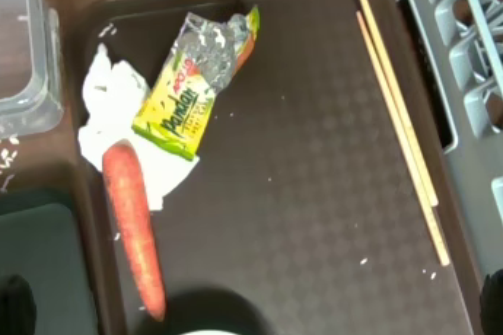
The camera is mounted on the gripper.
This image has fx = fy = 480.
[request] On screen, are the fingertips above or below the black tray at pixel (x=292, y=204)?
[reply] below
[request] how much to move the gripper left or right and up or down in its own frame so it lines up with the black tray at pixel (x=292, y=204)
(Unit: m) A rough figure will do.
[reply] 0.03 right, then 0.16 down
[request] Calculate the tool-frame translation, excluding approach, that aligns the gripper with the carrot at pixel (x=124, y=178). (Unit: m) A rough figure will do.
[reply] 0.10 left, then 0.12 down
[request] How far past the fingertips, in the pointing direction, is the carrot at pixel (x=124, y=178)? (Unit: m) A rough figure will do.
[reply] 0.23
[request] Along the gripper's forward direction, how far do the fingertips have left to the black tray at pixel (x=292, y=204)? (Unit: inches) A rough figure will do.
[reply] 10
